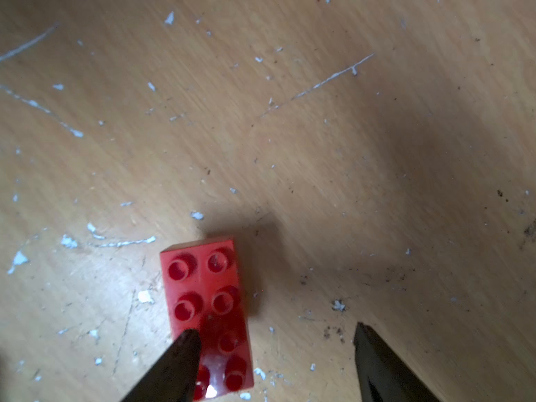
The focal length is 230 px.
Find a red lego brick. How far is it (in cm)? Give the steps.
Pixel: (200, 273)
Edges: (170, 325), (243, 313)
Apparent size = √((243 − 170)² + (325 − 313)²) = 74 px
Real size ≈ 3.1 cm
Depth = focal length × real size / apparent size = 230 × 3.1 / 74 = 9.6 cm
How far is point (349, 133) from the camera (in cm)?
14.8
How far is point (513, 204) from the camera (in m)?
0.165
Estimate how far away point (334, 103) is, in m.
0.146
